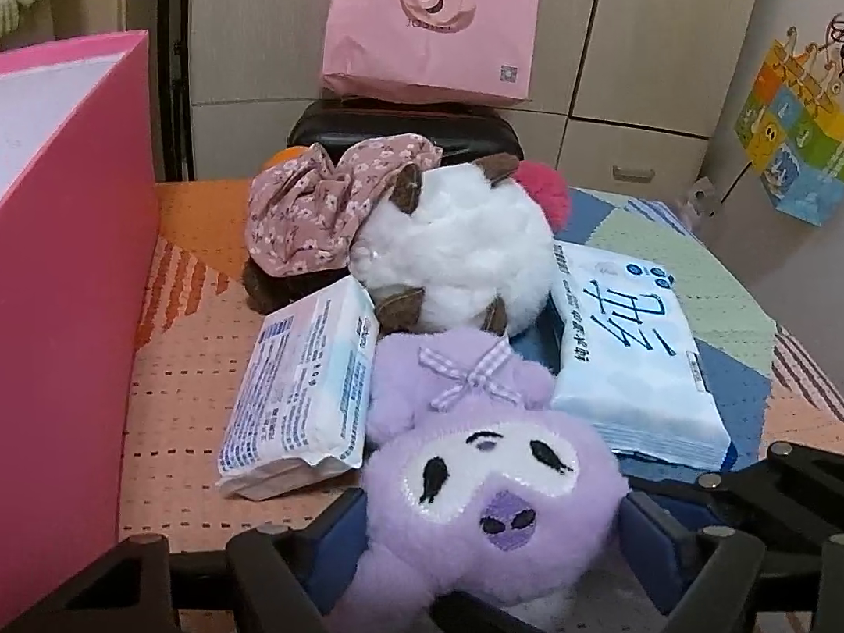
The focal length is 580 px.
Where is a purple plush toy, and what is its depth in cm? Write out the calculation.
Position in the image: (494, 499)
Edges: (362, 474), (603, 544)
Apparent size = √((603 - 362)² + (544 - 474)²) = 251 px
Actual size ≈ 6.7 cm
Distance from the camera = focal length · actual size / apparent size = 580 · 6.7 / 251 = 15.5 cm
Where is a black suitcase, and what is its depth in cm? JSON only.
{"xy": [468, 133], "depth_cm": 80.3}
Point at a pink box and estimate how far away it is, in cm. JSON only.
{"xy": [8, 168], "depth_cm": 21.0}
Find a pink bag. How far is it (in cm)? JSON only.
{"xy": [429, 20], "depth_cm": 73.5}
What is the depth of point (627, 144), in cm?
108.5
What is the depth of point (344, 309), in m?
0.19
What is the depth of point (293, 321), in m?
0.19
